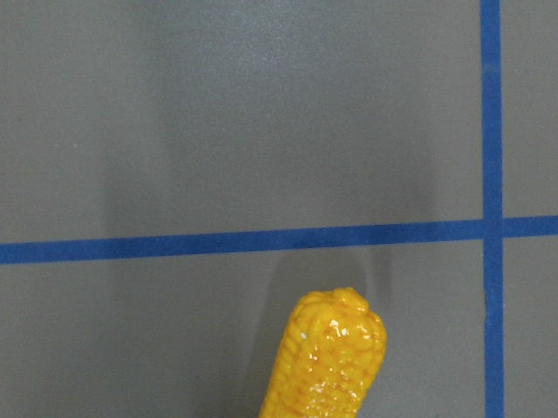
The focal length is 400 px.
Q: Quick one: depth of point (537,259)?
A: The depth is 20.4 centimetres.
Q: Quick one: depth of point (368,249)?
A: The depth is 20.0 centimetres.
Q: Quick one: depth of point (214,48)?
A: The depth is 19.1 centimetres.
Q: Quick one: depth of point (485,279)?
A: The depth is 20.4 centimetres.
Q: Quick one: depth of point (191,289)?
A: The depth is 19.7 centimetres.
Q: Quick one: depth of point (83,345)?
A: The depth is 19.6 centimetres.
